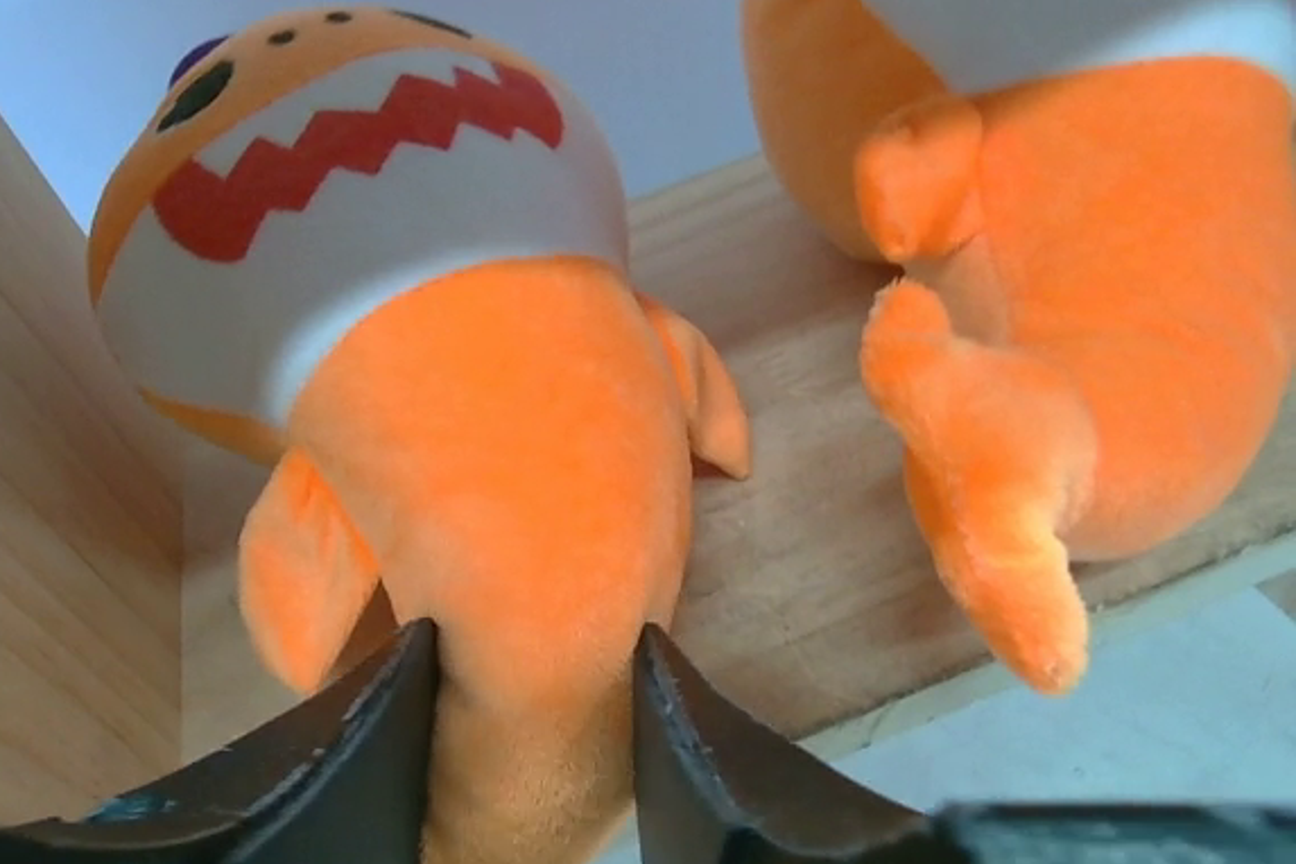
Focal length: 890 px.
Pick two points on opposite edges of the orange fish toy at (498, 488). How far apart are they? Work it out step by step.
Real size ≈ 11.1 cm
Edge pixels: (241, 586), (736, 398)
Size in pixels = √((736 - 241)² + (586 - 398)²) = 529 px
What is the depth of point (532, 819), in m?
0.129
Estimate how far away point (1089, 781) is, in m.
0.348
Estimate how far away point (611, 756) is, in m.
0.134
